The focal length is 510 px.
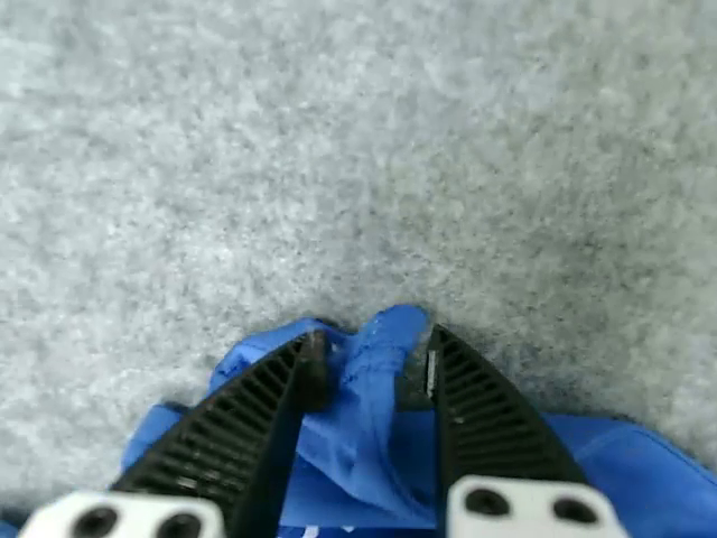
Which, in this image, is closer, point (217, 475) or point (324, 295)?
point (217, 475)

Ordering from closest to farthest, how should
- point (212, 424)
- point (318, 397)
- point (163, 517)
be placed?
point (163, 517) < point (212, 424) < point (318, 397)

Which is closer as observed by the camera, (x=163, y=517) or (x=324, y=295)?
(x=163, y=517)

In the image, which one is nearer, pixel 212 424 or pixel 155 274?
pixel 212 424

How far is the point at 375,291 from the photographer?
131 mm

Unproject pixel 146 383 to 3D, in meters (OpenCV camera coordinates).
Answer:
(-0.056, 0.034, 0.144)

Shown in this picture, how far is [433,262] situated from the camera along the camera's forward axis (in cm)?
12.6

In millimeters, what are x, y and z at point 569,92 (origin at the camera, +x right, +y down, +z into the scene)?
(48, -36, 109)

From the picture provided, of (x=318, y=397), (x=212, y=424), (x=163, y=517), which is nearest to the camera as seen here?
(x=163, y=517)

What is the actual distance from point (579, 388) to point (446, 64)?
92mm

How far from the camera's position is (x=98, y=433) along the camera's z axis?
15.0cm

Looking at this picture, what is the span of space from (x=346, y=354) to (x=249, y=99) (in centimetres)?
6.5

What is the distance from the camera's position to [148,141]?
11.9 cm

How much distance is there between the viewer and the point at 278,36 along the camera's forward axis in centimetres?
11.0

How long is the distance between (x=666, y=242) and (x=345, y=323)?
8.0cm

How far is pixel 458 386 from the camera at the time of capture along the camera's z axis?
10.4 centimetres

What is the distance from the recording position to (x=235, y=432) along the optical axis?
0.09 metres

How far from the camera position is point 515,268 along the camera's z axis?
0.12 metres

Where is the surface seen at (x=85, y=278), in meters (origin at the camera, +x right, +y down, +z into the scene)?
(-0.067, 0.004, 0.132)

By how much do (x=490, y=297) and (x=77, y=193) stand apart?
104mm

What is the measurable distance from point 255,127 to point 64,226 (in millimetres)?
55

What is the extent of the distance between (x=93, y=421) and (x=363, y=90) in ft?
0.39

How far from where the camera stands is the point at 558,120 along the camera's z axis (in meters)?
0.11
